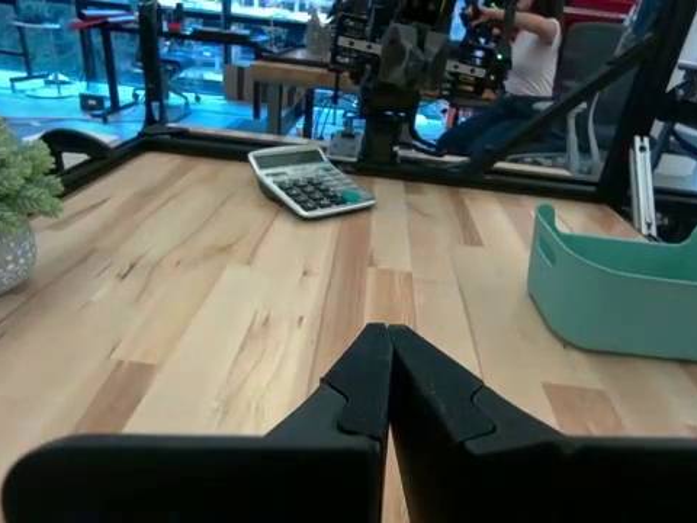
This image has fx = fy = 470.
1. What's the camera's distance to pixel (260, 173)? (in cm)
Maybe 60.3 centimeters.
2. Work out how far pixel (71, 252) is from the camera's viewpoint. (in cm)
Maybe 43.7 centimeters.
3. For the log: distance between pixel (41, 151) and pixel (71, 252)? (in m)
It's about 0.107 meters.
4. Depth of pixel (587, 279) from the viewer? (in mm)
I'd say 342 millimeters.
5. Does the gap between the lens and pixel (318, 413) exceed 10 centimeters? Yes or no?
no
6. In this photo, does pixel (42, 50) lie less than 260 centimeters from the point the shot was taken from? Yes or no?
no
